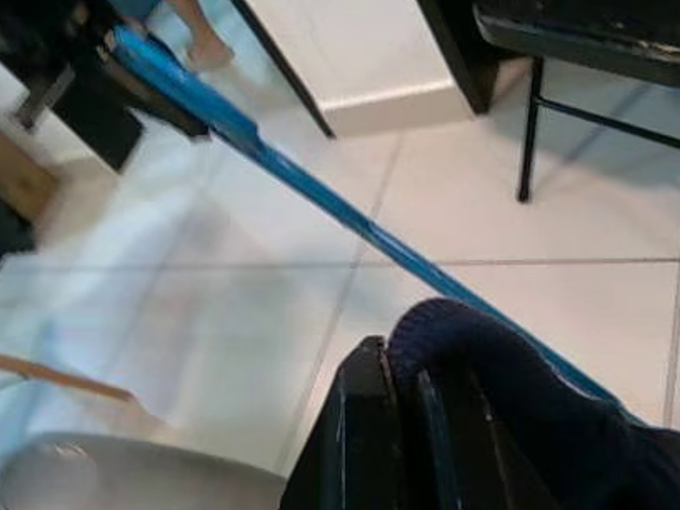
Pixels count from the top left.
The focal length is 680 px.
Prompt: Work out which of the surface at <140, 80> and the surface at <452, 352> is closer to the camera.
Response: The surface at <452, 352>.

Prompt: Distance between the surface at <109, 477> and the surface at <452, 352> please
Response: 32.5cm.

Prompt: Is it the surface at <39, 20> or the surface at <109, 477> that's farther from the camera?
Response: The surface at <109, 477>.

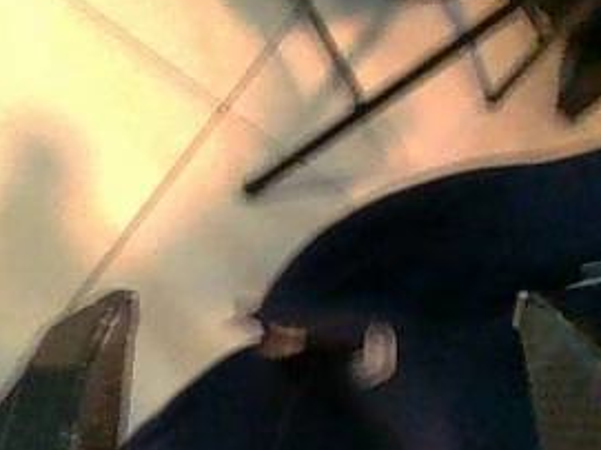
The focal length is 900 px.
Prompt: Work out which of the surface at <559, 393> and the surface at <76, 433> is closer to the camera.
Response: The surface at <76, 433>.

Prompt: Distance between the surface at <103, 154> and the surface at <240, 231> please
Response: 15.9cm.

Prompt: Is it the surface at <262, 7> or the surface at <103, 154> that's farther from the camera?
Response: The surface at <262, 7>.

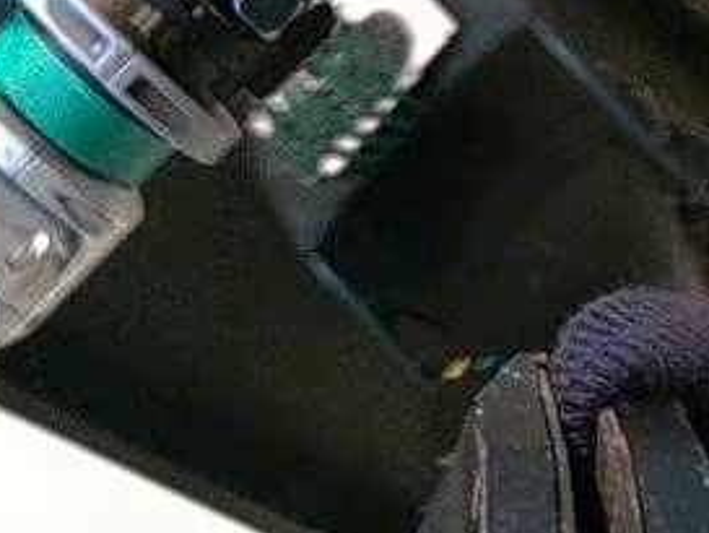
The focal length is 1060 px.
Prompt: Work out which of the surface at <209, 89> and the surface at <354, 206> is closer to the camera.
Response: The surface at <209, 89>.

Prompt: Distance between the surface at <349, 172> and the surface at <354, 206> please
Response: 3.4cm.

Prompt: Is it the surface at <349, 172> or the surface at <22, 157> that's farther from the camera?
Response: The surface at <349, 172>.

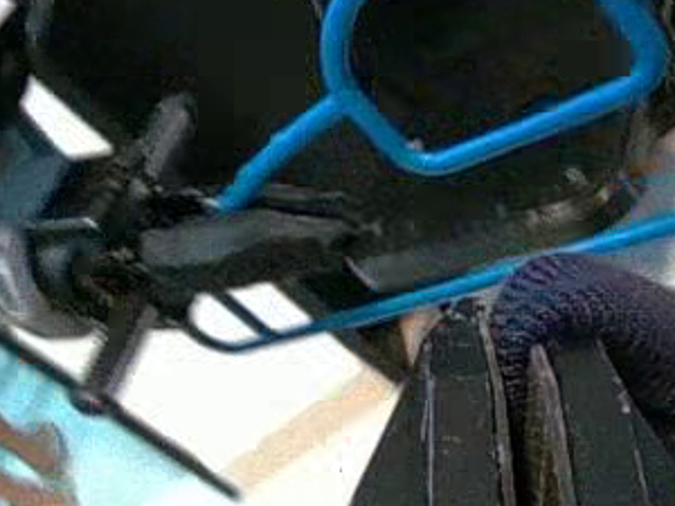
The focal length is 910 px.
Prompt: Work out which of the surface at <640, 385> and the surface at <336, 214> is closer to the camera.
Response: The surface at <640, 385>.

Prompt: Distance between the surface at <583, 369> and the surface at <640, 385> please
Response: 1.9cm.

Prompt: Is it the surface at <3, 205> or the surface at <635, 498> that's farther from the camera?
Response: The surface at <3, 205>.

